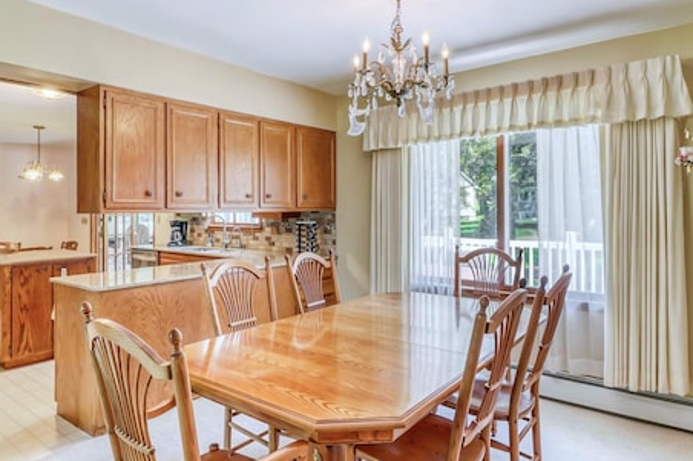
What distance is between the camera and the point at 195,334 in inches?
125

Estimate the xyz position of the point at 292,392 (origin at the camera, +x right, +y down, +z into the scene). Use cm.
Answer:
(-17, 50, 143)

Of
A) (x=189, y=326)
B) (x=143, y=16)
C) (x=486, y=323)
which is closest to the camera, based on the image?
(x=486, y=323)

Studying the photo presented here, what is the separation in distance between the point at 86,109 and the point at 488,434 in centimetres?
290

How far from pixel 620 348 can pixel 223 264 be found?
8.43 ft

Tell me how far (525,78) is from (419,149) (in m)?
0.96

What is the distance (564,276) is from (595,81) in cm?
169

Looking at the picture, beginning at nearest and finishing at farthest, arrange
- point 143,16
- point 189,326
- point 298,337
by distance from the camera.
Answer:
1. point 298,337
2. point 143,16
3. point 189,326

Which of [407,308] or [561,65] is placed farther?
[561,65]

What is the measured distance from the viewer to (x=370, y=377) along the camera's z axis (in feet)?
5.20

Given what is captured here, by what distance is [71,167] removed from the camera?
750 centimetres

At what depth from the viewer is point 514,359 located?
370 cm

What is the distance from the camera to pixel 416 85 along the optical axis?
2.24 meters

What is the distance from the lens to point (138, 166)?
9.84 feet

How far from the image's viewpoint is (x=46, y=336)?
157 inches

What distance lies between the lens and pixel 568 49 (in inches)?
131

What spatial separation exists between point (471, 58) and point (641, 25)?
103 centimetres

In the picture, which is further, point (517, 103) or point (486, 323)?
point (517, 103)

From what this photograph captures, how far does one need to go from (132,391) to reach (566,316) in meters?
3.02

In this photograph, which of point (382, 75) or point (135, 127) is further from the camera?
point (135, 127)

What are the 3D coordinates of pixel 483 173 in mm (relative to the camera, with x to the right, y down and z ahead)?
(1079, -454, 3795)

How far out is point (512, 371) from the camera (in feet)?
10.7

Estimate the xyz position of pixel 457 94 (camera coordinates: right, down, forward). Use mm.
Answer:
(861, -1078, 3729)
